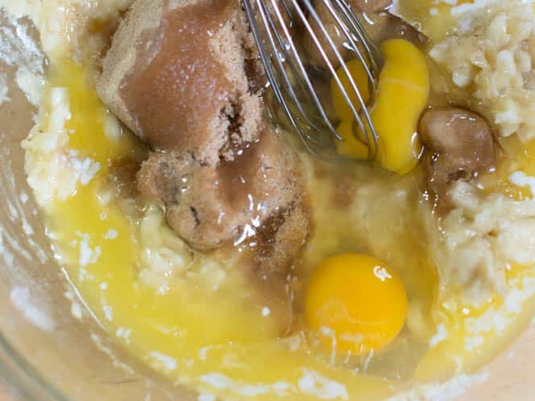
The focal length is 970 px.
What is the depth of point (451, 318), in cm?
34.9
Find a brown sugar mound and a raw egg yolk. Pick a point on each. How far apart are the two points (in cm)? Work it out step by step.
Brown sugar mound: pixel (206, 126), depth ~ 34.0 cm
Raw egg yolk: pixel (386, 107), depth ~ 34.8 cm
Difference in the image plane ~ 6.4 cm
Depth difference = 34.8 - 34.0 = 0.8 cm
Straight-line distance = sqrt(difference in the image plane**2 + depth difference**2) = sqrt(6.4**2 + 0.8**2) = 6.4 cm
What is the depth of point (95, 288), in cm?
35.5
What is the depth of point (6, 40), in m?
0.363
